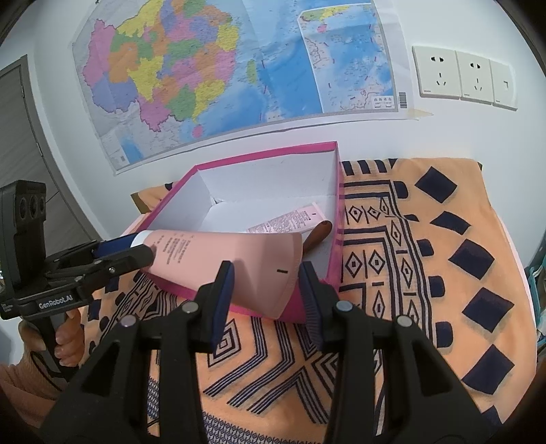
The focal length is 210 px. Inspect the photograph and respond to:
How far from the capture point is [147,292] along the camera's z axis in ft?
1.044

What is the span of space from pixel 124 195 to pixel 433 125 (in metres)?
1.006

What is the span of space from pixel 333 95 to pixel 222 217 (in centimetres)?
31.2

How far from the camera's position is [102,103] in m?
0.461

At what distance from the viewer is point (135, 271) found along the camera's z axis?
0.376m

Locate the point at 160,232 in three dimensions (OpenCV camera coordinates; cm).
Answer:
(-9.6, 1.7, 17.5)

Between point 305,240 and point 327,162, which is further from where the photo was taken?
point 327,162

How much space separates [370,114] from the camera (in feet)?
0.939

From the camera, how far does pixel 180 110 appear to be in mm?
404

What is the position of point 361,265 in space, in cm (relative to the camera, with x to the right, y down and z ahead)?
(12.7, 6.6, 24.9)

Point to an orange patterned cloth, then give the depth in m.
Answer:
[427, 260], 0.210 m

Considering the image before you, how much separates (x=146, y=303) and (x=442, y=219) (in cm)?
50.9

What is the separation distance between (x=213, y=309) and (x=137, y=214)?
0.900 m

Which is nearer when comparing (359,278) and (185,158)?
(359,278)

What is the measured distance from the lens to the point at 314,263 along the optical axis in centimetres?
27.2

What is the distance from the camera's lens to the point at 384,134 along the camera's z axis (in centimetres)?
29.7

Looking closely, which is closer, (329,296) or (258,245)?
(329,296)

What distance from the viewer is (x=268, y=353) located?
0.195 m
